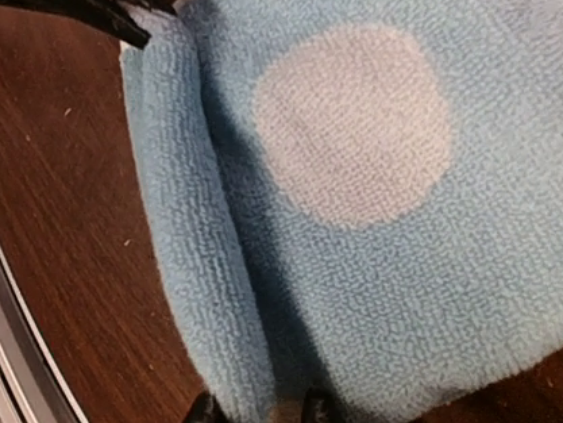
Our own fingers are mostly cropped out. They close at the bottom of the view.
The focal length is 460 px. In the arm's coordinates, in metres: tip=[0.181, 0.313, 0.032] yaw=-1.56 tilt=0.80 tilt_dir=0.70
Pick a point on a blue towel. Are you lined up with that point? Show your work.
Blue towel: at (405, 100)
Spot straight below the gripper: (262, 411)
Offset right in the picture: about 0.033 m
Offset up in the picture: about 0.066 m
Picture right, in the arm's axes = (cos(yaw), sin(yaw)) = (cos(-1.56), sin(-1.56)) = (0.011, -1.000)
Picture up, in the arm's axes = (-sin(yaw), cos(yaw)) = (1.000, 0.011)
Move = offset right * picture right + offset up * picture up = 0.033 * (0.011, -1.000) + 0.066 * (1.000, 0.011) = (0.066, -0.032) m
Goal = tip + move = (0.181, 0.313) + (0.066, -0.032) = (0.247, 0.281) m
Distance to move = sqrt(0.066^2 + (-0.032)^2) = 0.073 m
Lined up (within 0.02 m)? 0.073 >= 0.02, so no
